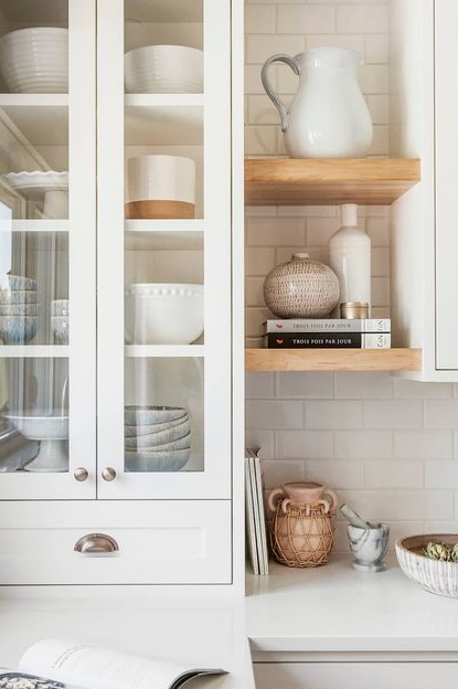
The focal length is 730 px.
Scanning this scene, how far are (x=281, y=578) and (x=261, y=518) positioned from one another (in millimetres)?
154

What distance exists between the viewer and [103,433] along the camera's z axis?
1.66 metres

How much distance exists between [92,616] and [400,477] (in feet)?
3.04

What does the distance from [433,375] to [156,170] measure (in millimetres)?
797

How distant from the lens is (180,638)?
4.78ft

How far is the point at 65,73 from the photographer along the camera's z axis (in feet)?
5.46

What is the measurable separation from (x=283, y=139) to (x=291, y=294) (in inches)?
19.0

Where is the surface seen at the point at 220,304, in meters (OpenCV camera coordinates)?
(-0.02, -0.09, 1.68)

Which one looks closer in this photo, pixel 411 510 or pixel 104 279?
pixel 104 279

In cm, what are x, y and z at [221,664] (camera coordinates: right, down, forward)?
(-1, 58, 134)

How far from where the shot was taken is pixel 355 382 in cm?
204

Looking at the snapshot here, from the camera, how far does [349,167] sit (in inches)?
68.4

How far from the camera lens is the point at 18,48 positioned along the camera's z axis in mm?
1664

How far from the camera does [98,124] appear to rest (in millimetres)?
1662

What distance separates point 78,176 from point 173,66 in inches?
13.3

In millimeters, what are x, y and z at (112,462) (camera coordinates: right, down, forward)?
(-266, 267, 1664)

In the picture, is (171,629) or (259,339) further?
(259,339)

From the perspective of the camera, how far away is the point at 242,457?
5.52 feet

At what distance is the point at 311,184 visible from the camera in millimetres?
1781

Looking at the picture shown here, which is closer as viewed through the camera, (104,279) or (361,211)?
(104,279)

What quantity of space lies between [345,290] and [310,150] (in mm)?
361
